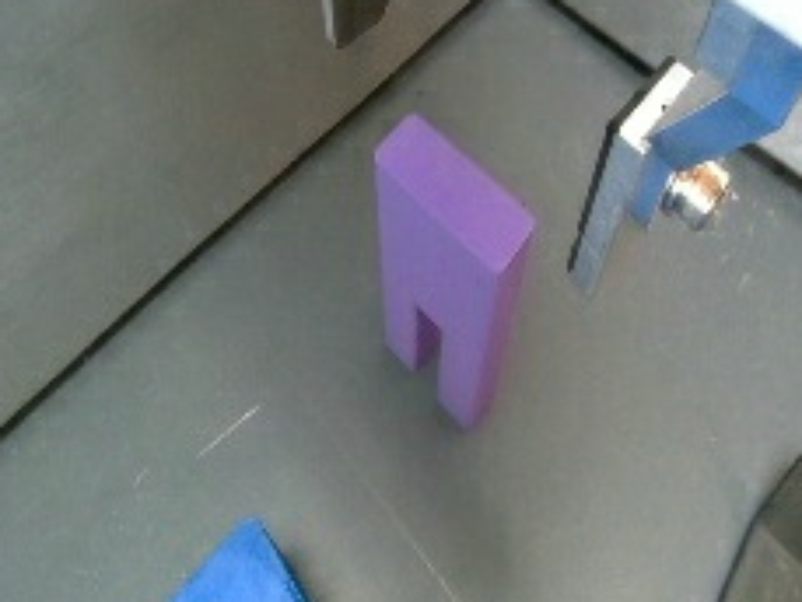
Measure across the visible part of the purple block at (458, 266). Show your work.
True size ≈ 10.0 cm
Endpoints: (451, 146), (469, 425)
Size in pixels = √((469 - 451)² + (425 - 146)²) = 280 px
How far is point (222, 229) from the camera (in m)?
0.287
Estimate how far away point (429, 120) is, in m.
0.325
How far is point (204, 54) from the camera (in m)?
0.269
